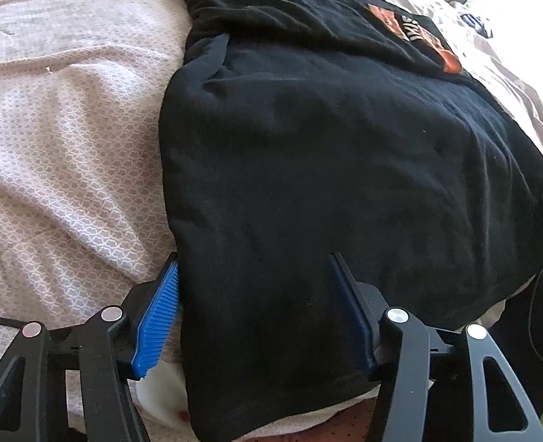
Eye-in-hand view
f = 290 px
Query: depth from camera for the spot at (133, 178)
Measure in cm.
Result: 12.0 centimetres.
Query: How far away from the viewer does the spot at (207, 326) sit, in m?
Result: 0.109 metres.
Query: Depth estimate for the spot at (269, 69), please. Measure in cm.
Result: 16.8 centimetres.
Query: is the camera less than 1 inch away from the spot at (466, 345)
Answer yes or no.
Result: No.
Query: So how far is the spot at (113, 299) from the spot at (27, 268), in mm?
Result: 45 millimetres.
